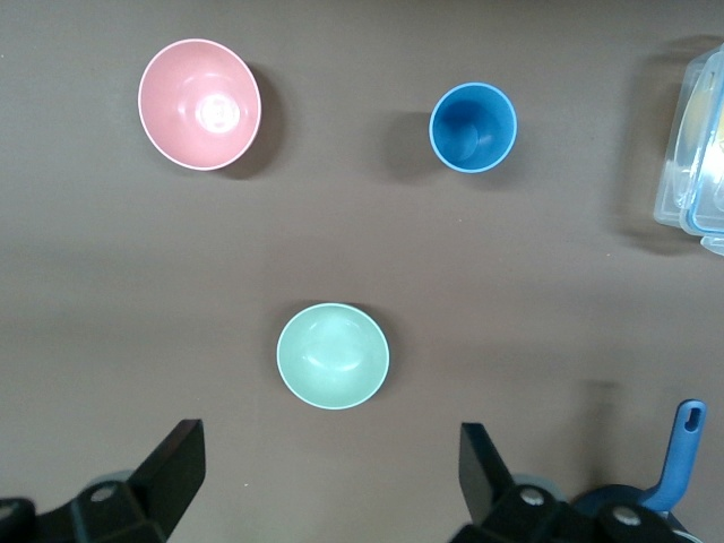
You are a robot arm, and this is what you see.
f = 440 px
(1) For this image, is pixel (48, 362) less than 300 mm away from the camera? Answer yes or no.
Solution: no
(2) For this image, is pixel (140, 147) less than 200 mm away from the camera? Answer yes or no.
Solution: no
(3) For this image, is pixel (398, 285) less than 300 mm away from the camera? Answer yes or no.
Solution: no
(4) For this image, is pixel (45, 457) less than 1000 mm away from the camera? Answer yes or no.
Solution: yes
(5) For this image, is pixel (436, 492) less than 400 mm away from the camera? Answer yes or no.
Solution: no
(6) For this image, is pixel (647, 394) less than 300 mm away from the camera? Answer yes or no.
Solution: no
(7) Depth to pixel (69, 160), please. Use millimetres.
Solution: Measured from the camera, pixel (69, 160) is 544 mm away.
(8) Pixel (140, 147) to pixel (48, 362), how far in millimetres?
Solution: The Euclidean distance from pixel (140, 147) to pixel (48, 362) measures 330 mm.
